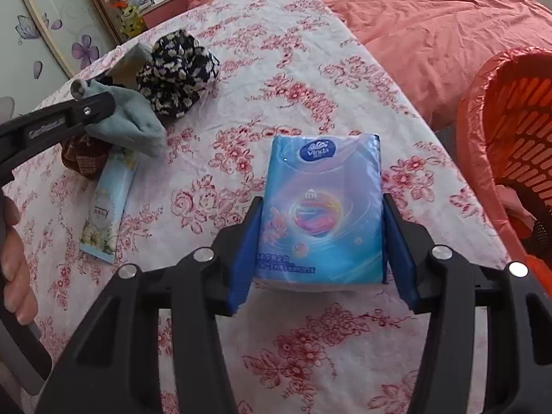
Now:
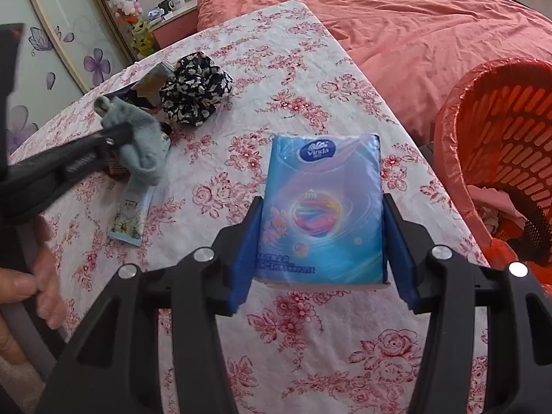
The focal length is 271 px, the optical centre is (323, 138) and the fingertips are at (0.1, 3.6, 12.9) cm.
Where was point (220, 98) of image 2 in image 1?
[205, 84]
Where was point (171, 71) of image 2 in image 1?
[149, 52]
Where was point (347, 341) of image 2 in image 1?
[365, 386]
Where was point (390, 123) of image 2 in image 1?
[410, 116]
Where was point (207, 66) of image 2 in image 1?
[190, 46]
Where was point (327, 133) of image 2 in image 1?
[333, 127]
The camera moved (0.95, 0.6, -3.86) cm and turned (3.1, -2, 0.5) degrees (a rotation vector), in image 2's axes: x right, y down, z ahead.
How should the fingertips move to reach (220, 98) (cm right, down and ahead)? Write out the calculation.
Same point in image 1: (205, 84)
Lens distortion: small
With the camera's turn undone = (205, 84) rotated by (-3.1, 2, -0.5) degrees = (217, 101)
Parallax in x = 217 − 220 = -3 px, too small to triangulate
Estimated depth ≈ 23.6 cm
Right of the camera ≈ -9.6 cm
Down from the camera ≈ -3.7 cm
From the fingertips = (right, down, depth) − fingertips = (-9.6, -3.7, 23.6) − (0.1, 3.6, 12.9) = (-9.7, -7.3, 10.7) cm
If I closed now, would that point be between the fingertips? no
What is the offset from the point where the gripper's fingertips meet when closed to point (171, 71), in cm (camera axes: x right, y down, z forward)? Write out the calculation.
Same point in image 1: (149, 52)
Lens distortion: too large to triangulate
Estimated depth ≈ 25.2 cm
Right of the camera ≈ -16.4 cm
Down from the camera ≈ -7.3 cm
From the fingertips = (right, down, depth) − fingertips = (-16.4, -7.3, 25.2) − (0.1, 3.6, 12.9) = (-16.5, -10.9, 12.3) cm
If I closed now, would that point be between the fingertips? no
